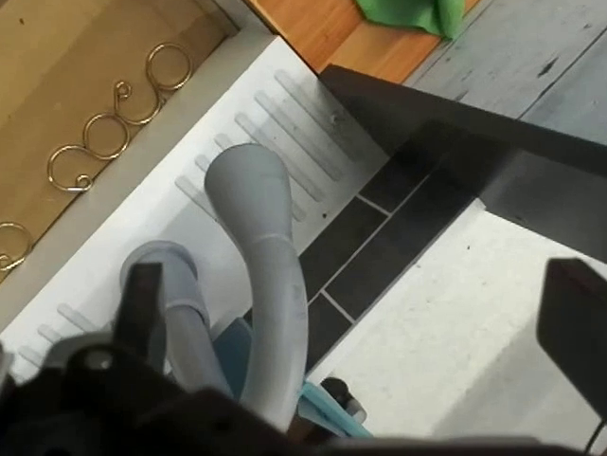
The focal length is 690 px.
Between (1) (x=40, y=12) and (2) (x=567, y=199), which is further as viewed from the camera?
(1) (x=40, y=12)

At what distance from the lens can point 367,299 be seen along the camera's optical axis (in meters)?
0.397

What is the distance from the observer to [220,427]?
8.9 centimetres

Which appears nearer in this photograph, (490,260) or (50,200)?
(50,200)

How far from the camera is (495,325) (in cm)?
116.5

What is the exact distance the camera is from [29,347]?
1.392 feet

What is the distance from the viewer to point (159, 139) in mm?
455

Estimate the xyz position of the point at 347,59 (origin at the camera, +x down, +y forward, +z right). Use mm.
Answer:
(-106, 437, 27)

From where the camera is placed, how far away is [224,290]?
455mm

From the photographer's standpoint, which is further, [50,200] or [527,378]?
[527,378]

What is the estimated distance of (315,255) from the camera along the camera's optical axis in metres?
0.457

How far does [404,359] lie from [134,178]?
809 millimetres

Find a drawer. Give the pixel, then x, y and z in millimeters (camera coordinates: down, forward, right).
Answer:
[15, 59], at (-115, 456, -196)

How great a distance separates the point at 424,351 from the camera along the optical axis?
3.786 feet

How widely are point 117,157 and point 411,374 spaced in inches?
31.21

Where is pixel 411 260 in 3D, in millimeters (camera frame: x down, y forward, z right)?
(18, 392, 59)

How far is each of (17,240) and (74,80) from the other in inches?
5.01

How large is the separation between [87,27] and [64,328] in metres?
0.205
